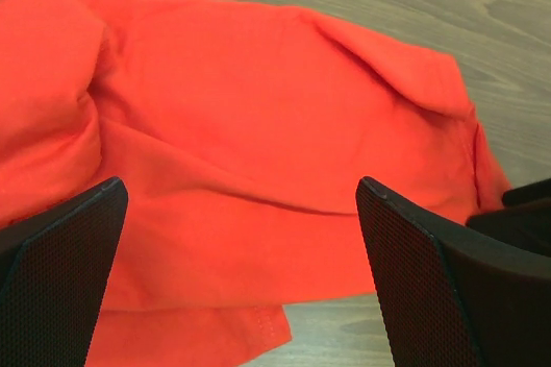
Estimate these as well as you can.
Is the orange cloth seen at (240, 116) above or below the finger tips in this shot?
In the shot, the orange cloth seen at (240, 116) is above the finger tips.
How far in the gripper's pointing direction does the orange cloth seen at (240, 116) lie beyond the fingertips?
That'd be 0.105 m.
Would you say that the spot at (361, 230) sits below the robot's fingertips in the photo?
Yes.
